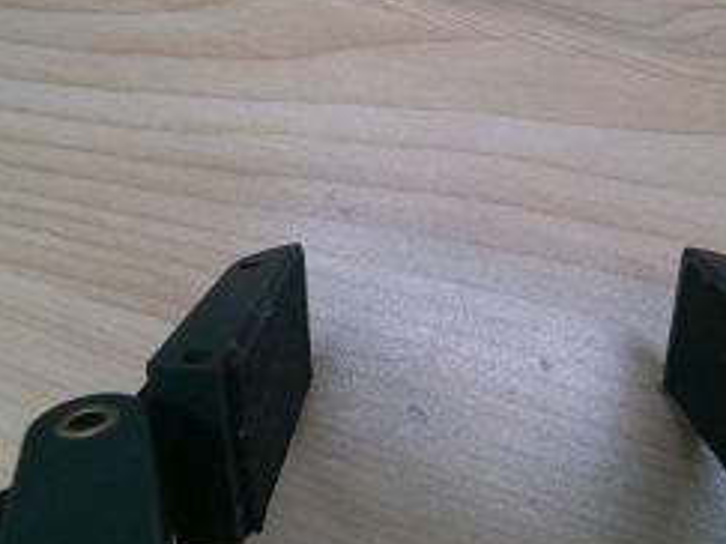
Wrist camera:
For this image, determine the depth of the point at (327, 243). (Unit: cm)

12 centimetres

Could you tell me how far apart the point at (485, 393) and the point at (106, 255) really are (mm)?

72 millimetres

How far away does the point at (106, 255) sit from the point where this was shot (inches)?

5 inches

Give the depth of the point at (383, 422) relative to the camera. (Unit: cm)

10 centimetres

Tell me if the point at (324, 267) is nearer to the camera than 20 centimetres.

Yes

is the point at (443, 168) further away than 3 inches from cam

Yes

